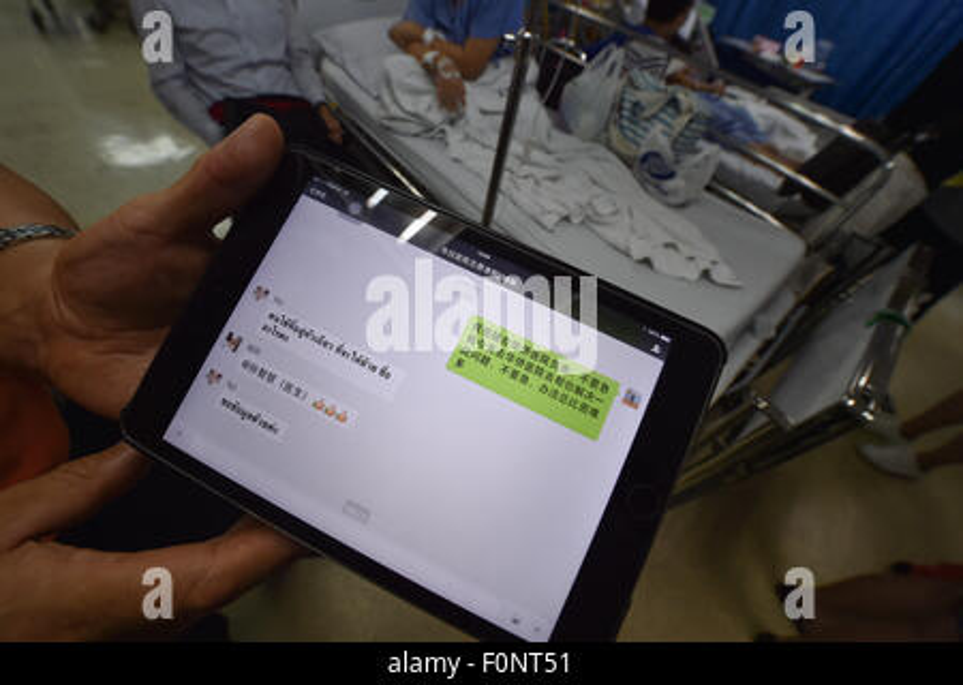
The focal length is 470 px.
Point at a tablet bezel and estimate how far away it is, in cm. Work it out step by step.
Location: (623, 504)
Edges: (178, 320), (670, 491)
Size in pixels = sqrt((670 - 178)^2 + (491 - 320)^2) = 521 px
Real size: about 19.8 cm
Depth = focal length * real size / size in pixels = 470 * 19.8 / 521 = 17.9 cm
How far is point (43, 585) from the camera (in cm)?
17.3
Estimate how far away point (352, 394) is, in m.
0.18
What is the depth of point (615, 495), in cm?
17.7
